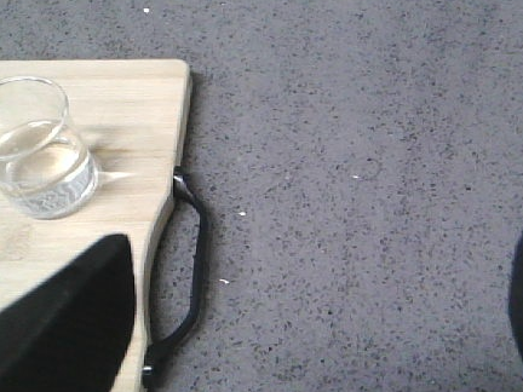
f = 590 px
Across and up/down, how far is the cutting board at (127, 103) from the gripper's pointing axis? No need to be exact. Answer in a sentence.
To center the cutting board at (127, 103) on the tool axis, the gripper moves 12 cm to the left and 5 cm down.
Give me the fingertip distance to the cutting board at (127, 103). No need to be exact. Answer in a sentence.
From the end effector fingertips to the cutting board at (127, 103) it is 27 cm.
